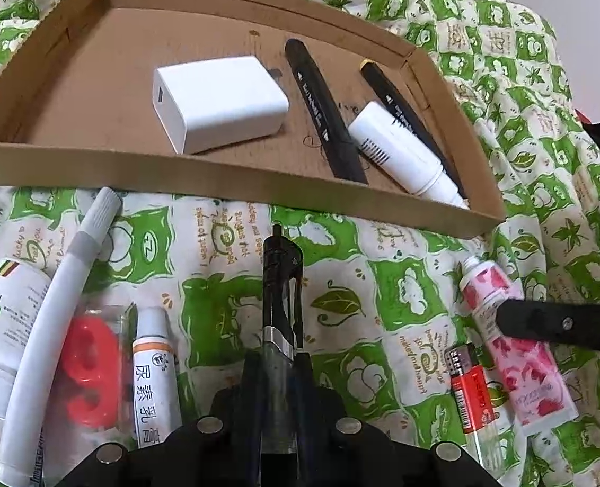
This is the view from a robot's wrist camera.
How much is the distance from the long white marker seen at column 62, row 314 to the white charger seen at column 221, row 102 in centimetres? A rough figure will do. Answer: 11
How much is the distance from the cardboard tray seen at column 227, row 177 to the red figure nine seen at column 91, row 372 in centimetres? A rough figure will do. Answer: 10
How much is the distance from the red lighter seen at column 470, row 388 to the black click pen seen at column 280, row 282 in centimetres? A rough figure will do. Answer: 12
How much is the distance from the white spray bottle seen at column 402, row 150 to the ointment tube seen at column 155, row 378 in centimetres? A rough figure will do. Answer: 17
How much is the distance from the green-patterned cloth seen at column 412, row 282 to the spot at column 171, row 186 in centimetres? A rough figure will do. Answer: 13
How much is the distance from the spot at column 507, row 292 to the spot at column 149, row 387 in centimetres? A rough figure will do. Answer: 18
